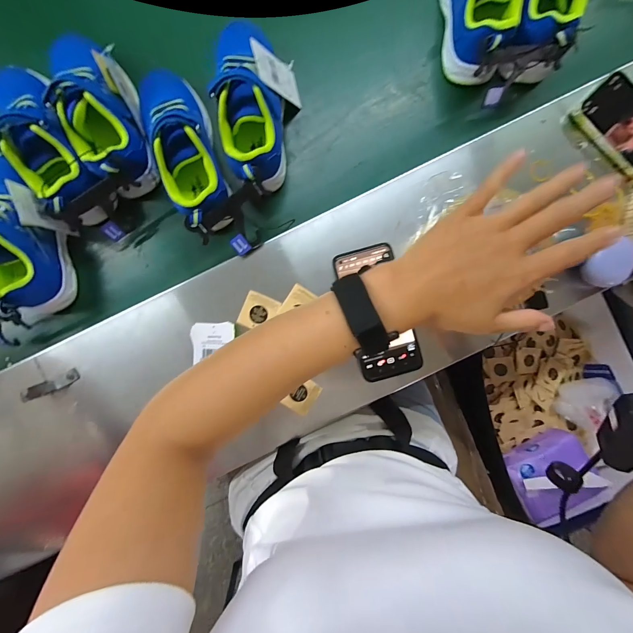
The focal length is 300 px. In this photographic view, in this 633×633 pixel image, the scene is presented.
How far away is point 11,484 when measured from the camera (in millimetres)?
550

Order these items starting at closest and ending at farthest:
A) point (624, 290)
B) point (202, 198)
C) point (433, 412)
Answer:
point (202, 198) → point (433, 412) → point (624, 290)

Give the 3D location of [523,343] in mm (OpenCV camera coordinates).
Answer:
(385, 50, 563)

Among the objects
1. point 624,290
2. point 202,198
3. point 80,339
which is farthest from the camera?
point 624,290

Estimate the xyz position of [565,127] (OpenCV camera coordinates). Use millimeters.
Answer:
(318, -242, 386)

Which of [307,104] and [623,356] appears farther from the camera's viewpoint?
[623,356]

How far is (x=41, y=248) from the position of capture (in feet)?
1.196

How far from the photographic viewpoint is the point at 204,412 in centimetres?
20.0

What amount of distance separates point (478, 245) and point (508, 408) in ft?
1.598

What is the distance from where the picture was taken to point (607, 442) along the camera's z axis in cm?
25.0

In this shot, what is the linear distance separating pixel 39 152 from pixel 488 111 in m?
0.573

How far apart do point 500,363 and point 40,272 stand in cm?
71.7

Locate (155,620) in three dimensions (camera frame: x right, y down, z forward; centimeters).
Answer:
(-7.3, 13.7, 13.6)

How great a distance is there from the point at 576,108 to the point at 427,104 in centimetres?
17.5

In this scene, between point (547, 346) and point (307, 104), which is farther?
point (547, 346)

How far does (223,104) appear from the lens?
13.12 inches

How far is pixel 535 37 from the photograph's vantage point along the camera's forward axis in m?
0.346

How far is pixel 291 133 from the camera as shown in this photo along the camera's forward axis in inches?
15.86

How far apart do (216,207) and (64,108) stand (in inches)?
7.77

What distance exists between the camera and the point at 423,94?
0.406 m

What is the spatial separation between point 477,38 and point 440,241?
0.305 metres

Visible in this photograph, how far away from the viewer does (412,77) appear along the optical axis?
405mm

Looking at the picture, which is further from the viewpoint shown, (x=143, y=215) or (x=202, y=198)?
(x=143, y=215)
